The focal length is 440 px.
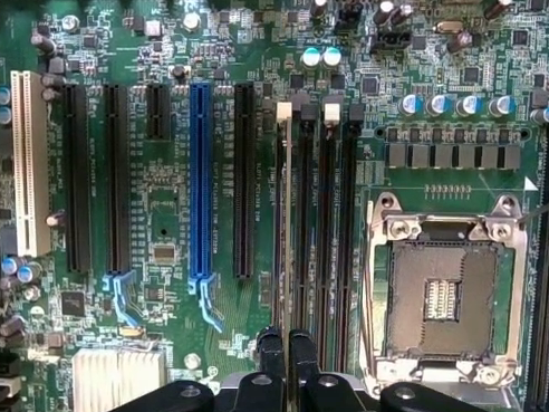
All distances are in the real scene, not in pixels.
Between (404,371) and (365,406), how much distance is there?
126 mm

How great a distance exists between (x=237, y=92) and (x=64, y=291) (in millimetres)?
132

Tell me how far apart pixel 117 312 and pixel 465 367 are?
17.0 cm

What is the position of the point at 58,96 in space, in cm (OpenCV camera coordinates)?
(-10.1, -5.1, 19.9)

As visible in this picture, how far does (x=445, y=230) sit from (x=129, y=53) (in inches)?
6.77

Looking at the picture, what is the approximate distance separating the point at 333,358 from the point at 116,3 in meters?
0.200

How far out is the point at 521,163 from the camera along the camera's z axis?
21.1 cm

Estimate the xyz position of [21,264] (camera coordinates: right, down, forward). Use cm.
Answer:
(-12.6, 2.9, 21.0)

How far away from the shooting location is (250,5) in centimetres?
20.5

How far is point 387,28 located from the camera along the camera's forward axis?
20.4cm

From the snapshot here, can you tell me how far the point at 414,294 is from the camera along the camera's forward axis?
21.4 centimetres

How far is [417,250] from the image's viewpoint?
21.2cm

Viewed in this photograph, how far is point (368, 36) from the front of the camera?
0.206 metres

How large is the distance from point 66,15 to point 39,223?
10.1 centimetres

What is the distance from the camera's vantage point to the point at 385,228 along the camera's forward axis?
8.25 inches

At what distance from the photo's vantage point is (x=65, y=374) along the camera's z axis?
21.9cm

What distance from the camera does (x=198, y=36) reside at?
0.206 m

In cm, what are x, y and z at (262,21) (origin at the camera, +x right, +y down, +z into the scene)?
(-0.6, -8.6, 20.6)
